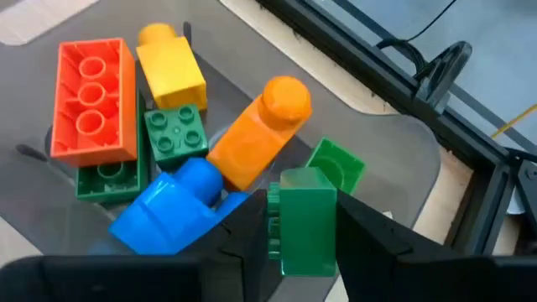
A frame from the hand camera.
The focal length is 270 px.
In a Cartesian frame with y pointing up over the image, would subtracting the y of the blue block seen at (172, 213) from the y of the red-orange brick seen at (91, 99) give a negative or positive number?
Positive.
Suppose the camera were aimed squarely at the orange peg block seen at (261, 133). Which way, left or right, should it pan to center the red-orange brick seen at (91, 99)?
Left.
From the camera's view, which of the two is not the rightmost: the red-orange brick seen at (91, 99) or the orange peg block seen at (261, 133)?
The red-orange brick.
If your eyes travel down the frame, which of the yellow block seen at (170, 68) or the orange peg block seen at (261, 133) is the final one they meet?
The orange peg block.
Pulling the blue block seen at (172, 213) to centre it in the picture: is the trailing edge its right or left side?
Left.
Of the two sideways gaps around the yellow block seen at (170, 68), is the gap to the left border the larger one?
No.
